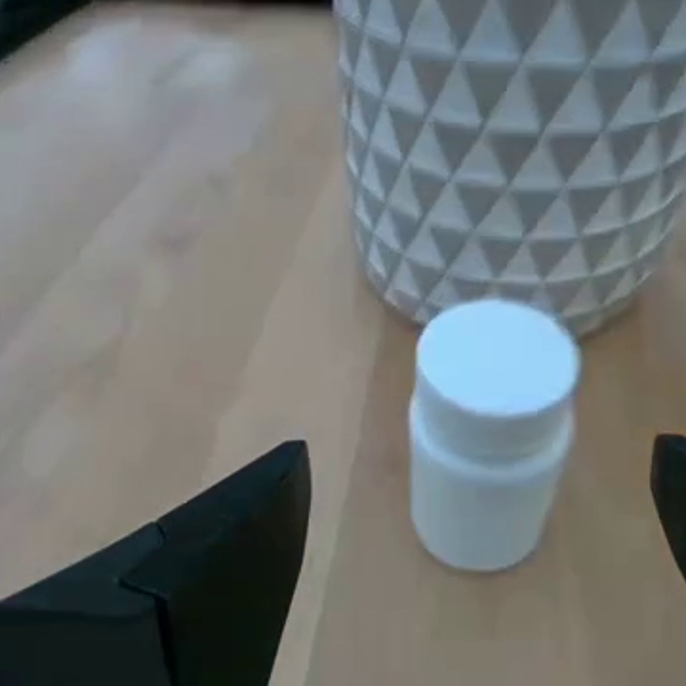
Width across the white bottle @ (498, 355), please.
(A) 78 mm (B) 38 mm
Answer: (B) 38 mm
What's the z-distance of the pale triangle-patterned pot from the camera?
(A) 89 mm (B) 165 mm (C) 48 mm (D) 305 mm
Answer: (B) 165 mm
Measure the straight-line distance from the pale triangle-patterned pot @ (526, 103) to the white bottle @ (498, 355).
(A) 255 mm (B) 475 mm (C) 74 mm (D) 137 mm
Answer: (C) 74 mm
